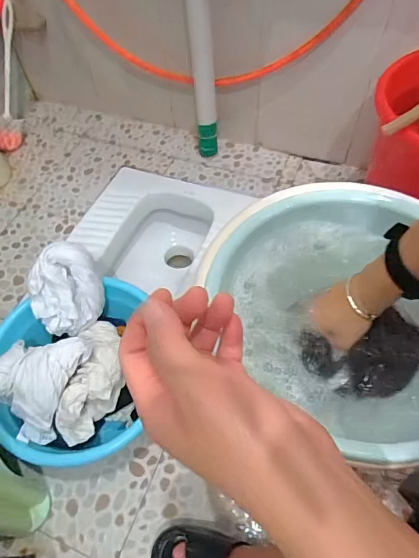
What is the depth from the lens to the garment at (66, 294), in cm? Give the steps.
Edges: (66, 241), (66, 335)
True size across the view ≈ 16.6 cm
Size in pixels = 335 − 241 = 94 px
Focal length ≈ 410 px
Depth = focal length × true size ÷ size in pixels = 410 × 16.6 ÷ 94 = 72.4 cm
